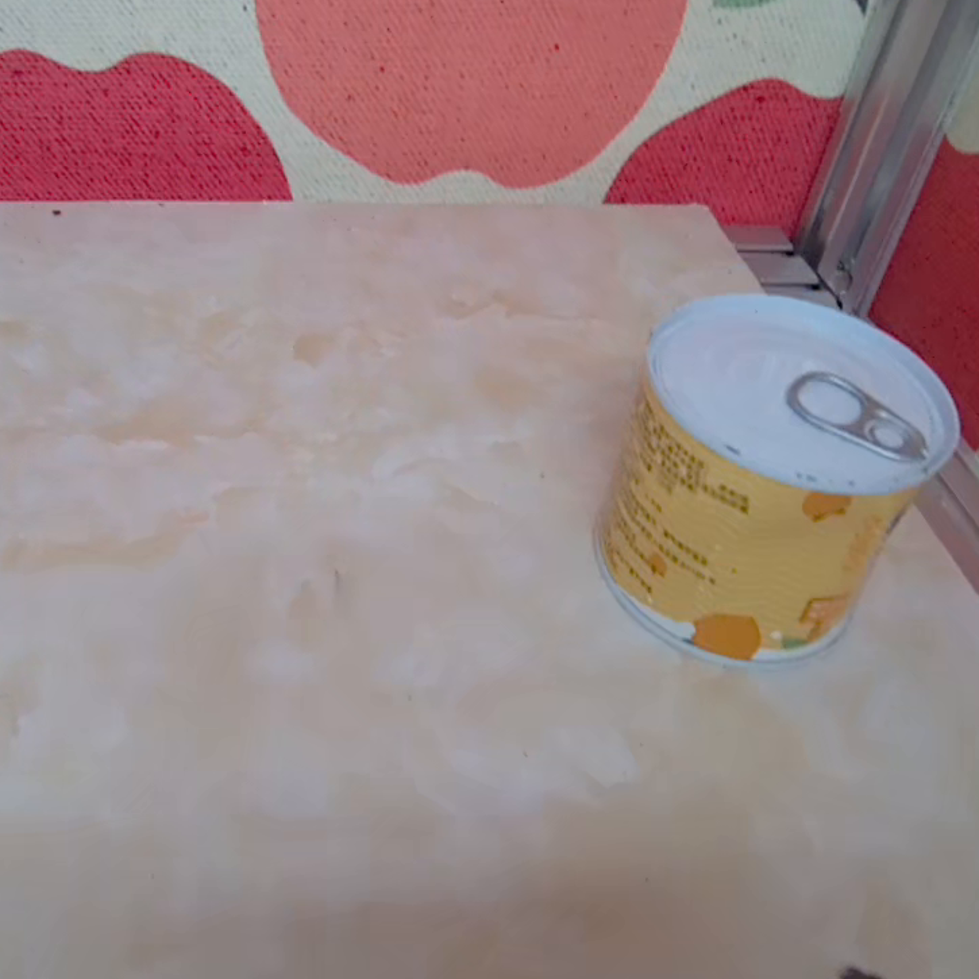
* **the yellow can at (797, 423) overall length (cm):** 10
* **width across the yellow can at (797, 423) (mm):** 67
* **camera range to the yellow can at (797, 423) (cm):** 22
